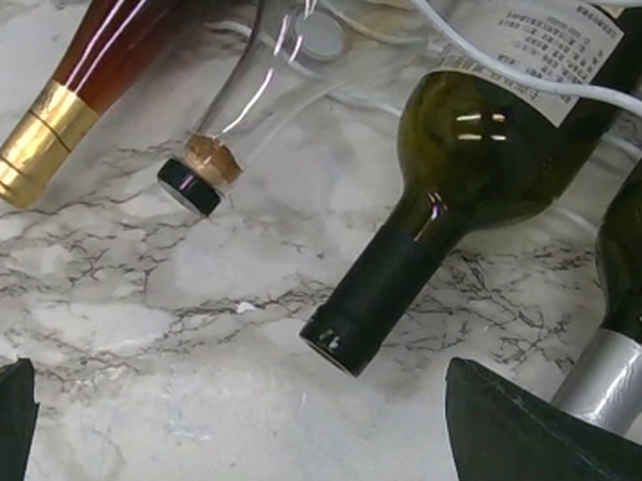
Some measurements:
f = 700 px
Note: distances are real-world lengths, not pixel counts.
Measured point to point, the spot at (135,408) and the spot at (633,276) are 8.9 inches apart.
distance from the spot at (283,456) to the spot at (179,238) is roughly 4.8 inches
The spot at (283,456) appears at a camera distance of 12.3 inches.
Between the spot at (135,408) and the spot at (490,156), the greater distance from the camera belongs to the spot at (135,408).
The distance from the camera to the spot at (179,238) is 14.0 inches.
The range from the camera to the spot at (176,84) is 15.2 inches.
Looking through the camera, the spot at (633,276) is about 10.5 inches away.
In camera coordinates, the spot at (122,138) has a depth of 15.0 inches.
